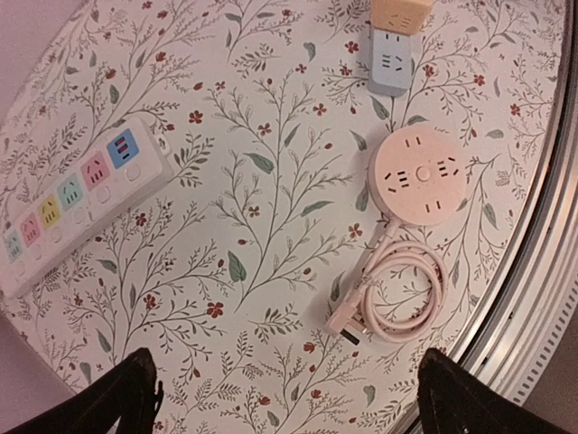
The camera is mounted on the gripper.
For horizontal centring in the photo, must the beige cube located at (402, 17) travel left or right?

left

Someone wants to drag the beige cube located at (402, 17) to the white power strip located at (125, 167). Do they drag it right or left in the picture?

left

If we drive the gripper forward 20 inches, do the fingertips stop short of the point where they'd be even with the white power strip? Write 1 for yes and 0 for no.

0

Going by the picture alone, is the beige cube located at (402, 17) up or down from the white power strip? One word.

up

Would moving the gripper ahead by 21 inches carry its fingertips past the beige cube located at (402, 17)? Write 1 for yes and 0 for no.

1

